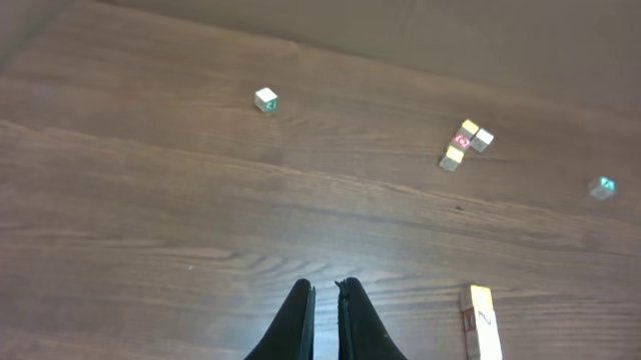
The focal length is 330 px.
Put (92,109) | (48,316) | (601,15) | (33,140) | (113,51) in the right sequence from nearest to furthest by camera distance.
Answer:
(48,316), (33,140), (92,109), (113,51), (601,15)

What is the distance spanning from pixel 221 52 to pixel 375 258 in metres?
0.53

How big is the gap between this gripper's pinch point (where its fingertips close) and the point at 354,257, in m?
0.40

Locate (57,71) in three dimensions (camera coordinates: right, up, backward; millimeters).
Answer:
(-470, 195, -571)

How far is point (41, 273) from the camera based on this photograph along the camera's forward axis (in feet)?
1.28

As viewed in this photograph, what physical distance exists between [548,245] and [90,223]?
725 millimetres

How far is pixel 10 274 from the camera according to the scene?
38.2cm

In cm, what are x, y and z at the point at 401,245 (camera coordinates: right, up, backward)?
(12.3, -10.1, -51.0)

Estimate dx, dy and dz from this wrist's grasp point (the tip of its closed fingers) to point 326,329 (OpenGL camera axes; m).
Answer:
(0.005, -0.158, -0.323)

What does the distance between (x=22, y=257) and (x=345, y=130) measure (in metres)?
0.51

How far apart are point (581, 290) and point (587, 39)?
562 millimetres

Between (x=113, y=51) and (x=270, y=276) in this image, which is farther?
(x=113, y=51)

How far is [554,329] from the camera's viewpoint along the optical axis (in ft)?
1.58

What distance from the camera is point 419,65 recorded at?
2.631 ft

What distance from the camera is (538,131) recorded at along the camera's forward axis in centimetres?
75.3

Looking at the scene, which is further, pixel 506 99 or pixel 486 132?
pixel 506 99

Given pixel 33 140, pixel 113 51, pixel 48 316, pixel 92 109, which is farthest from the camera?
pixel 113 51

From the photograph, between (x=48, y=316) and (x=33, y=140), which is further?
(x=33, y=140)

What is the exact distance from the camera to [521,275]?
20.56 inches

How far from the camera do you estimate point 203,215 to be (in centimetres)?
47.3

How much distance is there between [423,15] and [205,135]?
0.53 meters

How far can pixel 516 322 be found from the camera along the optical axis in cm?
47.5

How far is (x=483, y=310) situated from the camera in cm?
44.3

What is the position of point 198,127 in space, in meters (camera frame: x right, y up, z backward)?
(-0.215, 0.093, -0.563)

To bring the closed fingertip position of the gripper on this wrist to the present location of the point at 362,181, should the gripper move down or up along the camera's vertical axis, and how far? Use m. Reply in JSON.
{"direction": "up", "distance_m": 0.033}

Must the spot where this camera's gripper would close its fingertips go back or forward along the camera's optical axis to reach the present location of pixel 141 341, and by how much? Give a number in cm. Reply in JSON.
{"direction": "forward", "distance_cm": 27.6}

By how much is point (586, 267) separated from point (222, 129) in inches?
26.64
